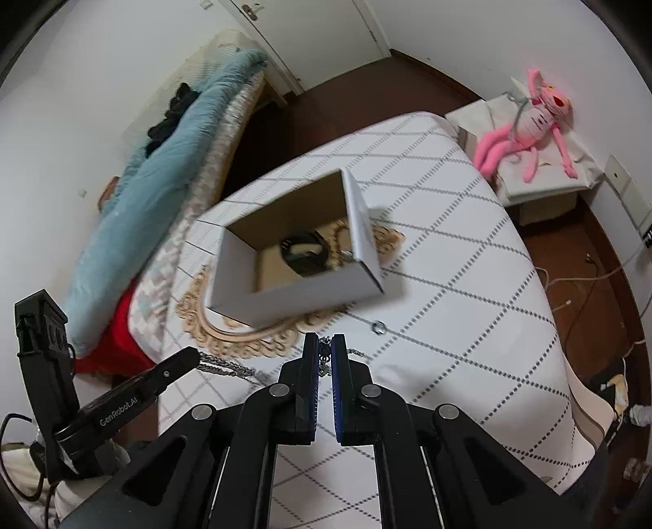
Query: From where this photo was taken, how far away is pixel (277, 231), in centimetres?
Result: The camera is 31.9 cm from pixel (277, 231).
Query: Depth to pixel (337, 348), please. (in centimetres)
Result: I'd say 10.7 cm.
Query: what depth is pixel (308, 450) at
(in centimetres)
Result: Its depth is about 20.2 cm.
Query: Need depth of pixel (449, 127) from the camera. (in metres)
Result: Its depth is about 0.337 m.
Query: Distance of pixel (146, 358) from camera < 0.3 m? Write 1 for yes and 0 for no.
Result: 0
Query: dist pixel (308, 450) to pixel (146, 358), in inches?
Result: Best guess: 18.6 in.
